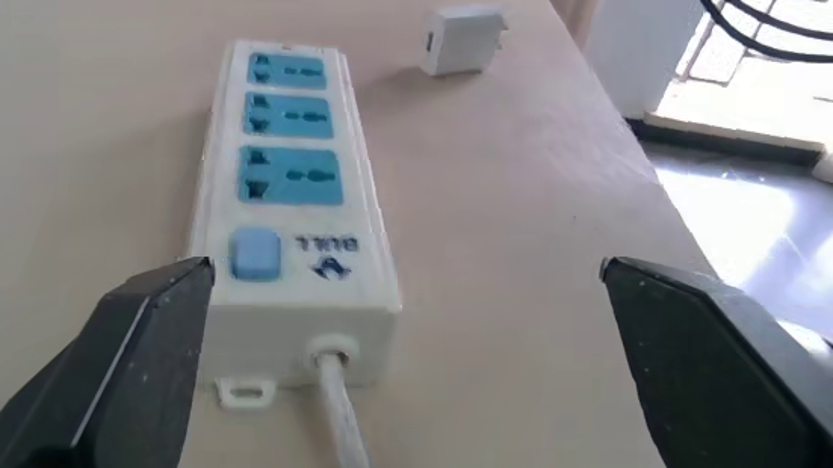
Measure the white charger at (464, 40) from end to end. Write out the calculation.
True size: about 3.7 cm
Edge pixels: (464, 6), (464, 71)
Size in the image = 71 - 6 = 65 px
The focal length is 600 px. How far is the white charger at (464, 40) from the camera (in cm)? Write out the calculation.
Distance = focal length * true size / size in the image = 600 * 3.7 / 65 = 34.2 cm
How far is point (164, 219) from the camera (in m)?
0.22
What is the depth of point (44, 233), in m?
0.20
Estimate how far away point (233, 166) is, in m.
0.19
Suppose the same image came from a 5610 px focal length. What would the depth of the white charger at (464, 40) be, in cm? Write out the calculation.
Distance = focal length * true size / size in the image = 5610 * 3.7 / 65 = 319.3 cm
